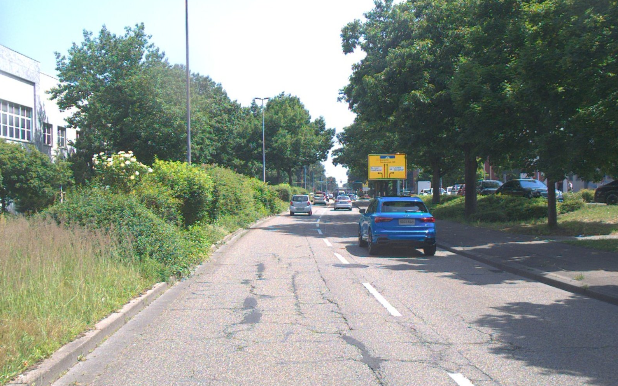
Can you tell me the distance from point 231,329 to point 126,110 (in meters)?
51.3

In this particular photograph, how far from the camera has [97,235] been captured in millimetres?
9008

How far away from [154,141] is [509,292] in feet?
169

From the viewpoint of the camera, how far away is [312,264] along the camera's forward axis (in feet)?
46.6

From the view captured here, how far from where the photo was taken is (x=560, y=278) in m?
11.6

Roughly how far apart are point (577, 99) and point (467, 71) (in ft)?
18.0

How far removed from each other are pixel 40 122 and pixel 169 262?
51543mm

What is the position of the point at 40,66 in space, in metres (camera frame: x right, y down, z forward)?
(-24.68, -11.06, 57.30)

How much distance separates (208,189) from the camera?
20789 millimetres

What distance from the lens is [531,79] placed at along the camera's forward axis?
16.6m

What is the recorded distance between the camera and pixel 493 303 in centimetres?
929

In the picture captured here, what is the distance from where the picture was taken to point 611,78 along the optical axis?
1455 centimetres

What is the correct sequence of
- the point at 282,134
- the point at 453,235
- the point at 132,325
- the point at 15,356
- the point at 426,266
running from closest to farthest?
the point at 15,356, the point at 132,325, the point at 426,266, the point at 453,235, the point at 282,134

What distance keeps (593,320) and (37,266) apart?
22.2 ft

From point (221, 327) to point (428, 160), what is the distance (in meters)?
36.8

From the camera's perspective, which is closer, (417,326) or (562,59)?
(417,326)

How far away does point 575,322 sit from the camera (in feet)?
25.9

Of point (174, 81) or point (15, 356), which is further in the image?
point (174, 81)

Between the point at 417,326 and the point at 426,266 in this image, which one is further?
the point at 426,266

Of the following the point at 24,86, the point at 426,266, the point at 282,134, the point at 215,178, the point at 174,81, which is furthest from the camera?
the point at 282,134

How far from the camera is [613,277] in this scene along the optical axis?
11.1 meters

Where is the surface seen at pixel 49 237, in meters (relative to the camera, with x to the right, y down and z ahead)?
(-3.19, 0.52, 7.66)

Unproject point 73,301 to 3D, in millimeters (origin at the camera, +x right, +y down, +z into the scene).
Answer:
(-2563, 1121, 6763)
